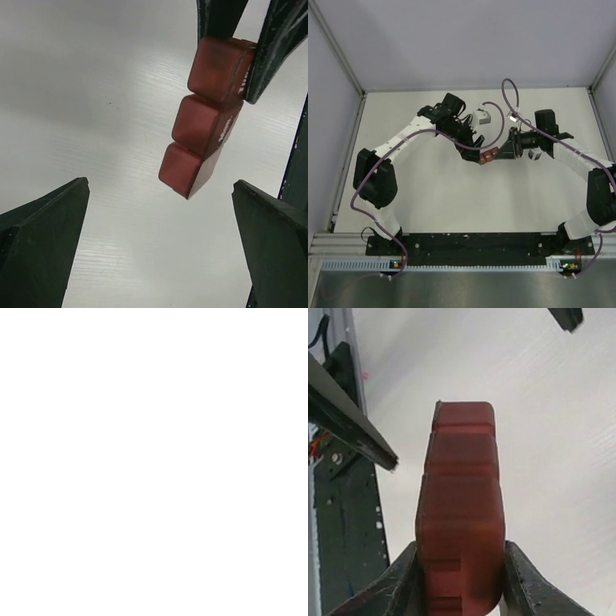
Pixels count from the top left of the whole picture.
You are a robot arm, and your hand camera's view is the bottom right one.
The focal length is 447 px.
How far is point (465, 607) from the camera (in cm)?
12.5
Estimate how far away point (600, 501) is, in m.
0.296
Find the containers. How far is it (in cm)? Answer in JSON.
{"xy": [462, 498], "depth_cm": 12.1}
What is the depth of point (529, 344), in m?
0.376
